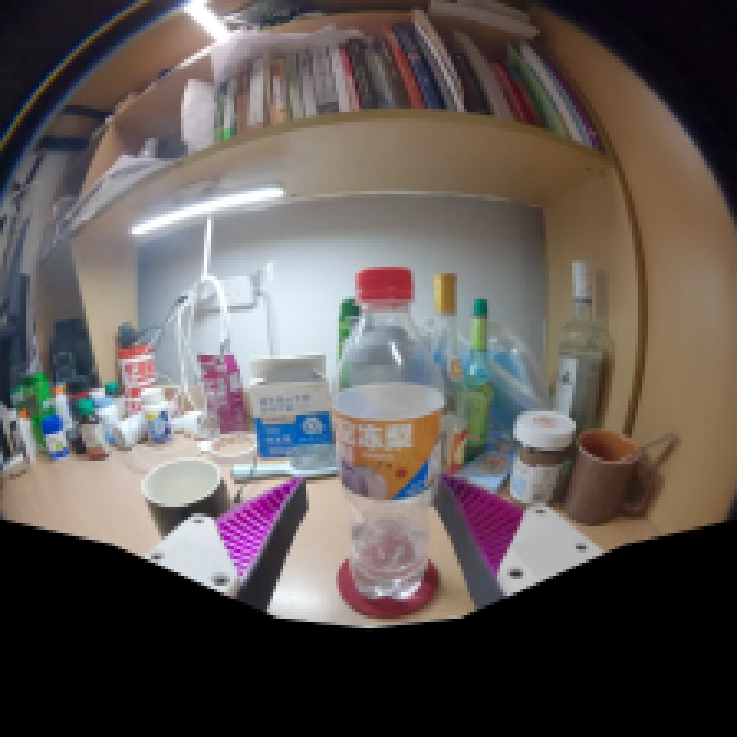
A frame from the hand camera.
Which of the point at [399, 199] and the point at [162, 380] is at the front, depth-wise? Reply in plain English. That would be the point at [399, 199].
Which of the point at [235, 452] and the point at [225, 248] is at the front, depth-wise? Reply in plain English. That would be the point at [235, 452].
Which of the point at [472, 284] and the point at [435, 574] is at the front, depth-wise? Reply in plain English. That would be the point at [435, 574].
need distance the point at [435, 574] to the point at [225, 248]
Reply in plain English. Around 30.8 inches.
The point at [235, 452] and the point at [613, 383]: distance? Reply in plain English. Looks like 24.9 inches.
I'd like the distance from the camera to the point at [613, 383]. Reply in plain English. Close to 12.1 inches.
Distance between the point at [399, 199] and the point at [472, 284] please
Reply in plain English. Straight line: 10.1 inches.
